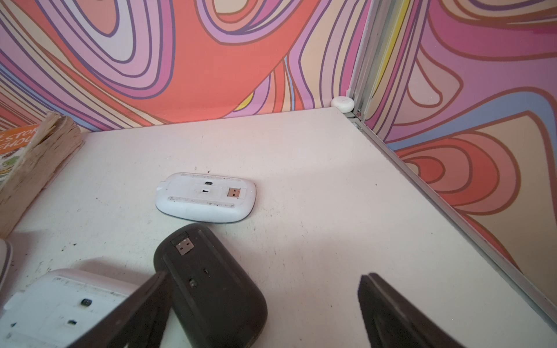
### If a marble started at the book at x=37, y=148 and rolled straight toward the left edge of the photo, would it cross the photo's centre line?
no

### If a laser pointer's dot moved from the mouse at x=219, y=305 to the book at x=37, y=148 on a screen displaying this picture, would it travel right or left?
left

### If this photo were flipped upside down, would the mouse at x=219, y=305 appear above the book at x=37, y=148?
yes

